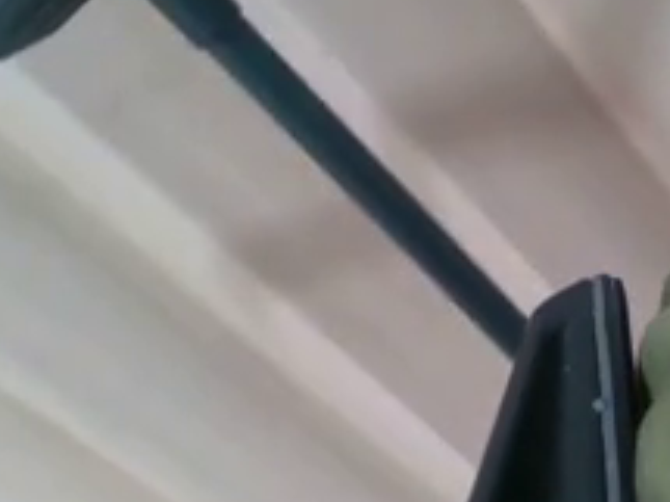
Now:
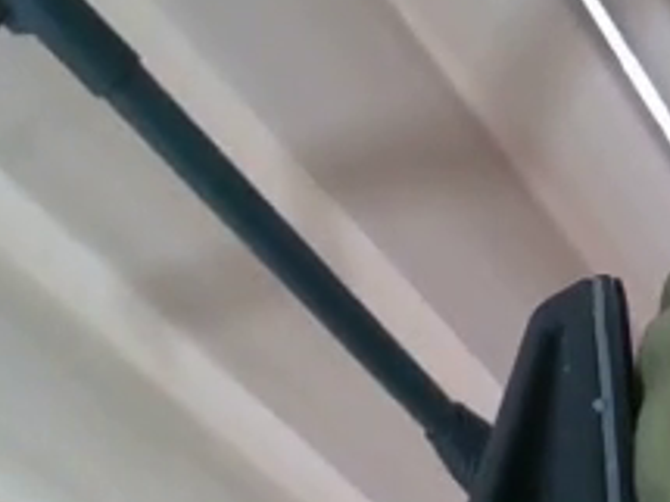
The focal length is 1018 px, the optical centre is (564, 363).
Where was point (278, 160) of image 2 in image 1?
[370, 111]
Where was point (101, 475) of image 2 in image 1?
[206, 436]
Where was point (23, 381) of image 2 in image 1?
[128, 345]
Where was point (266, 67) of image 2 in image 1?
[357, 19]
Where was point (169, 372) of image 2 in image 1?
[269, 333]
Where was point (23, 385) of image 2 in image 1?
[129, 348]
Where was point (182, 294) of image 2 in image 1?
[279, 255]
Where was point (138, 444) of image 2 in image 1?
[241, 405]
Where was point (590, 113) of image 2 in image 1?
out of view
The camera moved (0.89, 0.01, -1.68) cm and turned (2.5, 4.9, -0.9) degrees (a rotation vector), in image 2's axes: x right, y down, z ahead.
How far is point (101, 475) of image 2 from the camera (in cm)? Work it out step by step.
In image 1: (206, 436)
Lens distortion: small
Without the rotation = (206, 436) rotated by (-2.5, -4.9, 0.9) degrees = (102, 478)
Disparity in y = 478 - 475 = 3 px, too small to triangulate
Depth by eye ≈ 74.9 cm
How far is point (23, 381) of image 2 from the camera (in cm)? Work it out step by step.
In image 1: (128, 345)
Lens distortion: small
Without the rotation = (128, 345) rotated by (-2.5, -4.9, 0.9) degrees = (21, 382)
Disparity in x = 21 - 23 = -2 px, too small to triangulate
Depth by eye ≈ 68.7 cm
